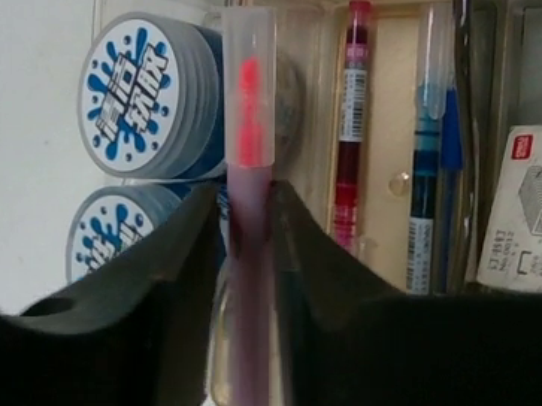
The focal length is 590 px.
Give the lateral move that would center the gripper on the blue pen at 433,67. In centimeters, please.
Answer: 7.1 cm right, roughly.
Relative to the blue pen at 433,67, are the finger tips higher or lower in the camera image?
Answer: In the camera image, the finger tips appear lower than the blue pen at 433,67.
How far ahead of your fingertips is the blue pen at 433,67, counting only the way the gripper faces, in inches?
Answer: 3.2 in forward.
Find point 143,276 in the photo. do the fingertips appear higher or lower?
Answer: The fingertips are higher in the photo.
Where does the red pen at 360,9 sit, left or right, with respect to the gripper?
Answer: Right, no doubt.
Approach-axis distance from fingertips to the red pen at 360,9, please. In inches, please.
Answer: Estimated 4.5 in.
